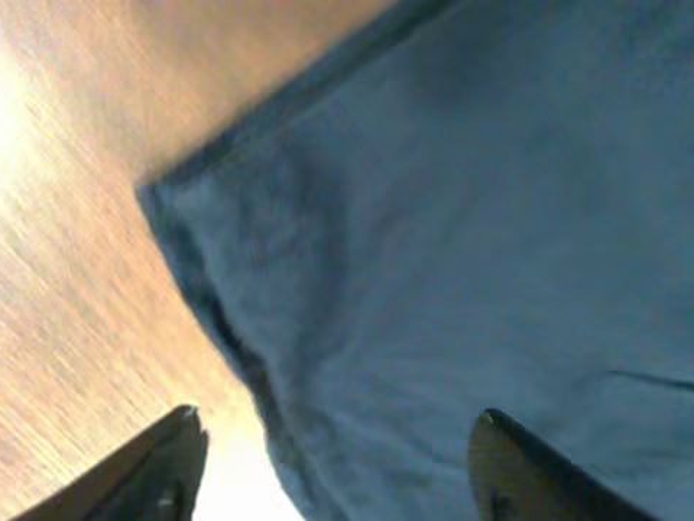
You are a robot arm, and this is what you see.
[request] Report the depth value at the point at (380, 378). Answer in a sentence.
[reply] It's 0.217 m away.
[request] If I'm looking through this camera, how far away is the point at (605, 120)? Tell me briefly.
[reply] About 0.216 m from the camera.
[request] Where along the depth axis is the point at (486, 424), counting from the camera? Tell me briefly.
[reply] About 0.088 m.
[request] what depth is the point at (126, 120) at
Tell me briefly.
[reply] Around 0.198 m.
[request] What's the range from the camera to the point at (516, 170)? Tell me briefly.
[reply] 0.214 m.
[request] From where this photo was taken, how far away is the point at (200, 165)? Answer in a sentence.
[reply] The point at (200, 165) sits about 0.203 m away.
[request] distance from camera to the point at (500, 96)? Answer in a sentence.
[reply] It's about 0.211 m away.
